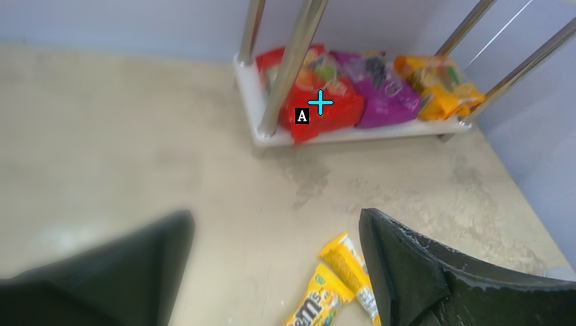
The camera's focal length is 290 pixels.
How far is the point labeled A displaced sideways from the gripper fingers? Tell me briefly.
Maybe 5.0cm right.
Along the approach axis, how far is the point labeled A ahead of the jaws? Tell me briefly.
Estimated 28.0cm.
